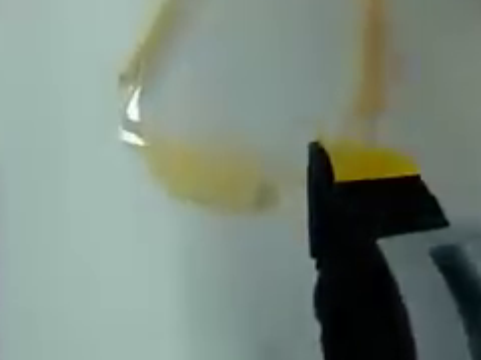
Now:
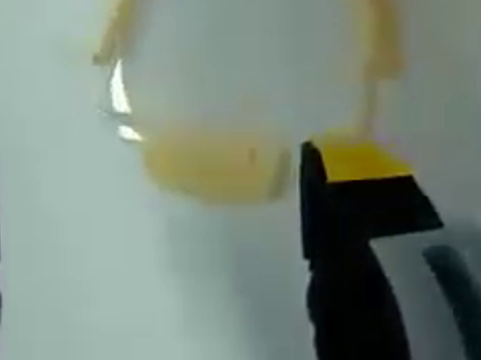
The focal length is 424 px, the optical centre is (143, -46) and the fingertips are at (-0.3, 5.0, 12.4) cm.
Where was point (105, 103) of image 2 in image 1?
[121, 118]
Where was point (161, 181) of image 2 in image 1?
[171, 190]
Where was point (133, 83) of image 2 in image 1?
[150, 105]
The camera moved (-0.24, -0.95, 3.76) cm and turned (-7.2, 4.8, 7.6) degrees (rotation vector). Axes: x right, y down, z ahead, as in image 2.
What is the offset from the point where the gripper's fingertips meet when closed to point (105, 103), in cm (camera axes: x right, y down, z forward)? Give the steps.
Match in image 1: (121, 118)
Lens distortion: too large to triangulate
Estimated depth ≈ 22.2 cm
Right of the camera ≈ -2.1 cm
Down from the camera ≈ 8.2 cm
From the fingertips = (right, down, depth) - fingertips = (-2.1, 8.2, 22.2) - (-0.3, 5.0, 12.4) = (-1.8, 3.2, 9.8) cm
Would the fingertips close on that exact spot? no
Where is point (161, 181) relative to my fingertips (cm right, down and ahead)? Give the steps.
Match in image 1: (171, 190)
Lens distortion: significant, but it mostly cancels in the depth
With the camera's turn undone = (171, 190) rotated by (7.2, -4.8, -7.6) degrees = (161, 121)
Shift in y = 121 - 181 = -60 px
Pixels from centre = 121 - (-46) = 167 px
Depth = (focal length × move down - pixels from centre × move ahead) / shift = (424 × (-0.95) - 167 × 3.76) / (-60) = (-402.8 - 627.92) / (-60) = -1030.72 / (-60) = 17.2 cm
Right of the camera ≈ 0.8 cm
Down from the camera ≈ 10.3 cm
From the fingertips = (right, down, depth) - fingertips = (0.8, 10.3, 17.2) - (-0.3, 5.0, 12.4) = (1.1, 5.3, 4.8) cm
Would the fingertips close on that exact spot? no
